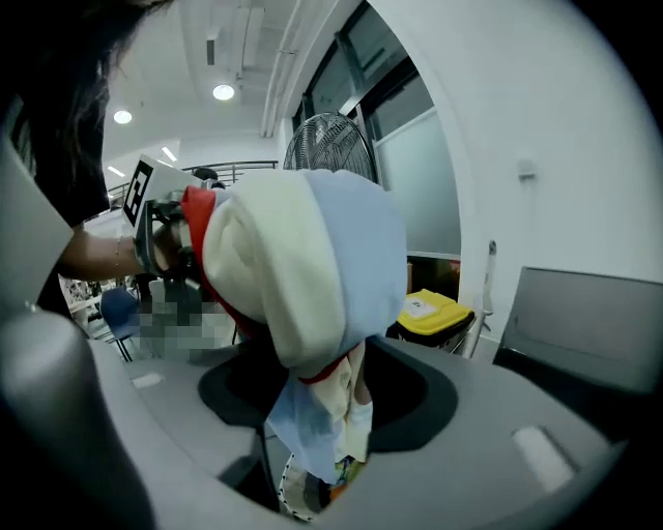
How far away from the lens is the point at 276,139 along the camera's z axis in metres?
4.371

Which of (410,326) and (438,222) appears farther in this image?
(438,222)

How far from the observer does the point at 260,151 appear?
4.218 m

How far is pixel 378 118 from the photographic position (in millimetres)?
1427

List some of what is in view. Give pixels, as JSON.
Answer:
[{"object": "cloth", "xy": [312, 249]}]

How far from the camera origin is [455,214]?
38.27 inches

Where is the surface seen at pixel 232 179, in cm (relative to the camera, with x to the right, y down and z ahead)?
(-287.3, -242.0, 398.1)

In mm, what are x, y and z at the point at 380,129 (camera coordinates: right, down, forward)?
(605, -1511, 1460)

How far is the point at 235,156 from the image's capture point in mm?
3883

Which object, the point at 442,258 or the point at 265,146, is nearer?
the point at 442,258

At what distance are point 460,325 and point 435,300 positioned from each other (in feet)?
0.701

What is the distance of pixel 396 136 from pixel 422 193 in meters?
0.663

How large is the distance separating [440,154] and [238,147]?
5412 mm

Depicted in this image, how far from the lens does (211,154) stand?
3.521 meters

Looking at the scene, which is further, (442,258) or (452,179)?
(442,258)

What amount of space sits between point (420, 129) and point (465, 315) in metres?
1.467

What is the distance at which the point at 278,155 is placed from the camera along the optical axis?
4401 millimetres

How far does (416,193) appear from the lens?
1232 mm
